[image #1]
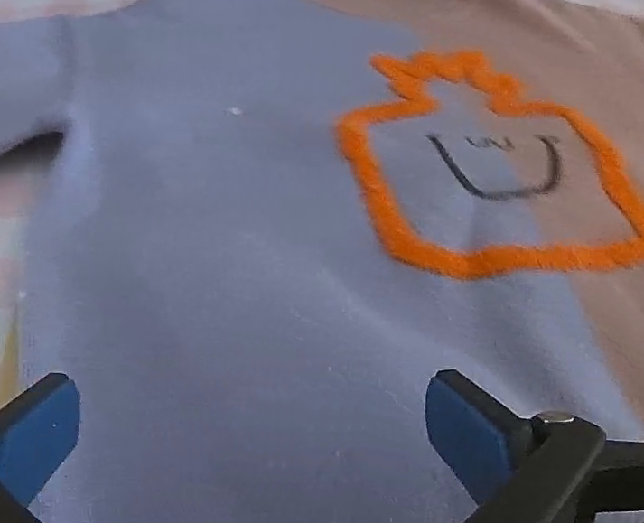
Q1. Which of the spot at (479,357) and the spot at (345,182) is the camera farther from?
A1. The more distant is the spot at (345,182).

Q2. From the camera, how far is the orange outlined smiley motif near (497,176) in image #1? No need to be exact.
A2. Maybe 12 in.

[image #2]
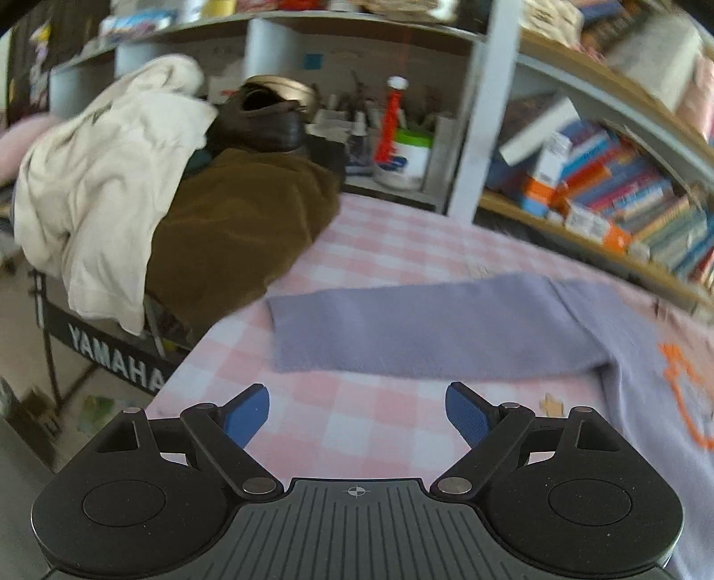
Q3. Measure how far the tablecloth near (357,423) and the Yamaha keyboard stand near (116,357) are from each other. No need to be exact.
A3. About 27 in.

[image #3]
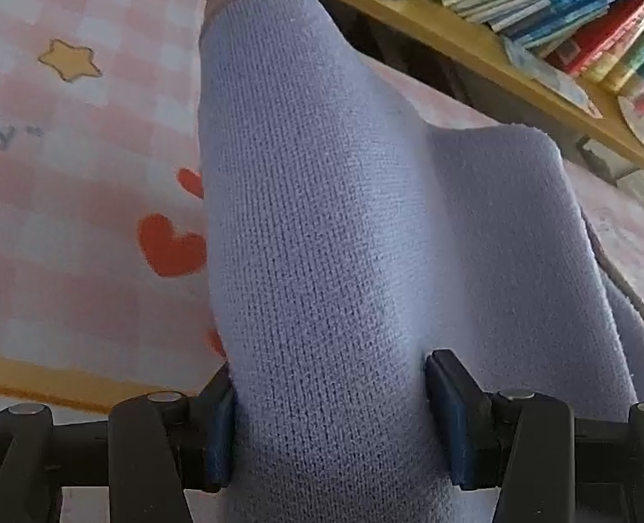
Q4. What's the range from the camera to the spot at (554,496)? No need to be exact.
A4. I'd say 3 in.

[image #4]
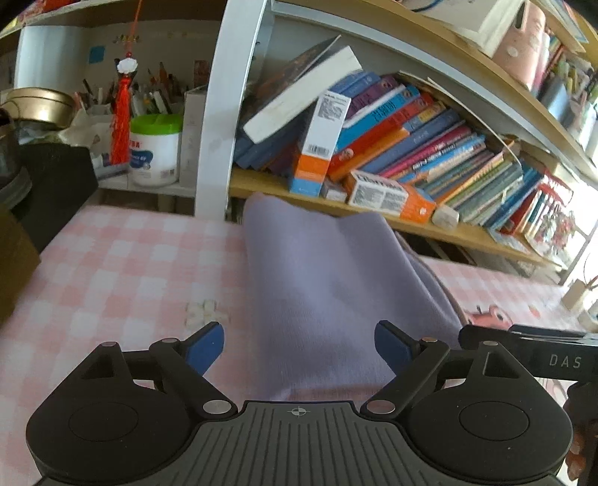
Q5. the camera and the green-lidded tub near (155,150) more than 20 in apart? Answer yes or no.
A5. No.

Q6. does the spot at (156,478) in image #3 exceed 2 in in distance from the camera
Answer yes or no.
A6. Yes.

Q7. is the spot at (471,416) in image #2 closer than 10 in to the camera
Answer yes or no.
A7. Yes.

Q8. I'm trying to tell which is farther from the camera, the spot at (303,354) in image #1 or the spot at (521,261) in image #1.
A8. That's the spot at (521,261) in image #1.

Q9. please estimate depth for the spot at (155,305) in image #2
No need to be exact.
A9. The depth is 10 in.

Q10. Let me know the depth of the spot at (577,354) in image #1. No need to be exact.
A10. About 9 in from the camera.

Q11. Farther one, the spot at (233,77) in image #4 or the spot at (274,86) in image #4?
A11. I'd go with the spot at (274,86) in image #4.

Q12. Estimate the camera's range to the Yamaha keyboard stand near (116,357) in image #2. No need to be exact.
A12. That's 24 in.

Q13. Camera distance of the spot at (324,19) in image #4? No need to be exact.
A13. Estimated at 12 in.

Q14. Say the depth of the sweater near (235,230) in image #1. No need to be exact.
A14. The sweater near (235,230) in image #1 sits about 10 in away.

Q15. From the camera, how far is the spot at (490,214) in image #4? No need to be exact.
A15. Depth: 20 in.

